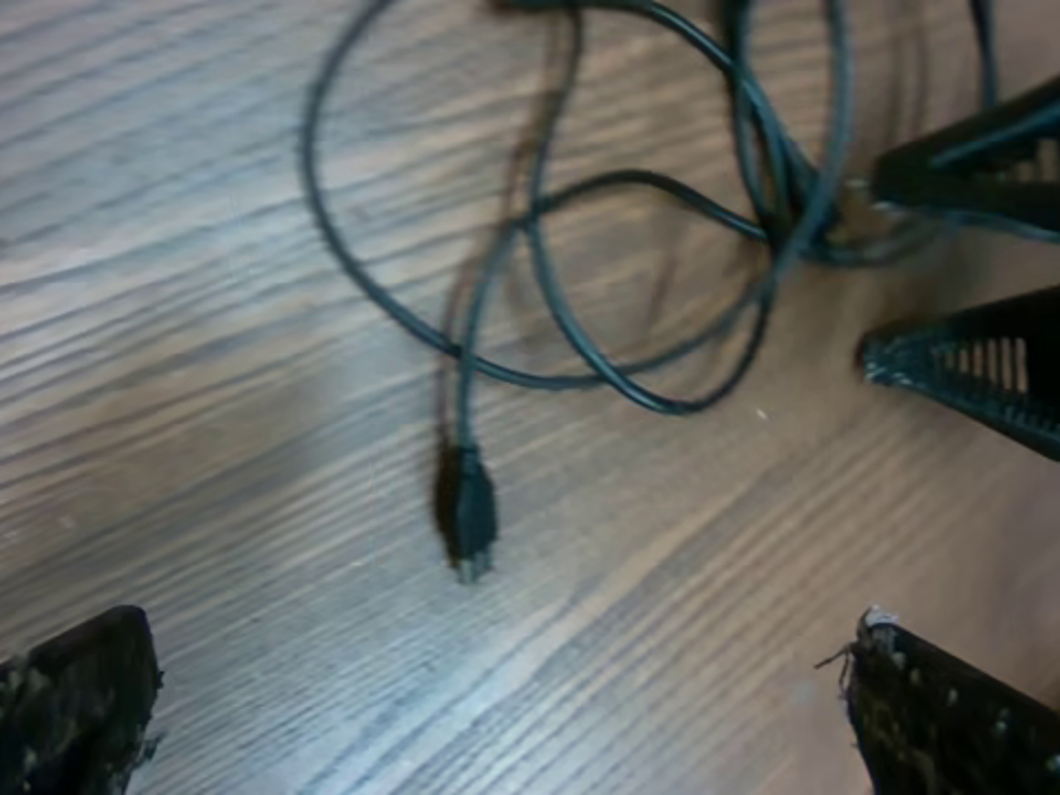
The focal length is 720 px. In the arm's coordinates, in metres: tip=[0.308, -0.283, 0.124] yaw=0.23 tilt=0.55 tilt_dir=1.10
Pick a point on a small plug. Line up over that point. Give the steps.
Small plug: at (462, 484)
Going straight down, the gripper lands at: (349, 488)
Gap right in the image ≈ 0.032 m
Gap up in the image ≈ 0.002 m
Image right, in the arm's axes = (cos(yaw), sin(yaw)) = (cos(0.23), sin(0.23)) = (0.974, 0.228)
Image up, in the arm's axes = (-sin(yaw), cos(yaw)) = (-0.228, 0.974)
Move = gap right · image right + gap up · image up = 0.032 · (0.974, 0.228) + 0.002 · (-0.228, 0.974) = (0.031, 0.009) m
Goal = tip + move = (0.308, -0.283) + (0.031, 0.009) = (0.339, -0.274) m
Length of the move = √(0.031² + 0.009²) = 0.032 m
Lined up to begin with (within 0.02 m)? 0.032 ≥ 0.02, so no
